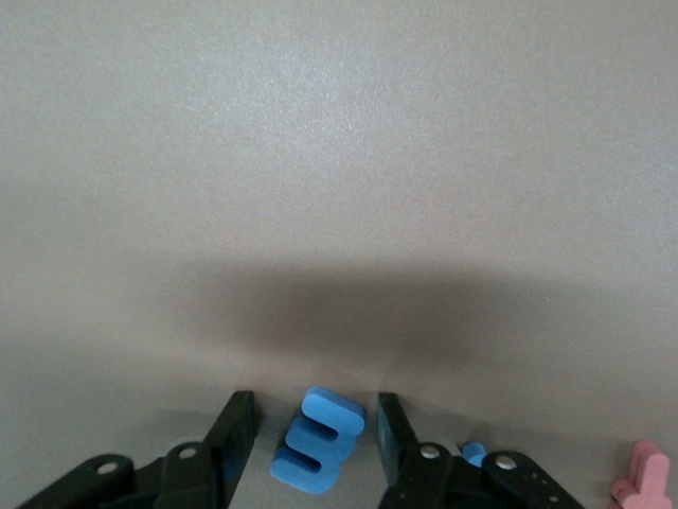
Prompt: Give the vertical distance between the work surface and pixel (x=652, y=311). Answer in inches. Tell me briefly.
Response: Its height is 0.0 inches.

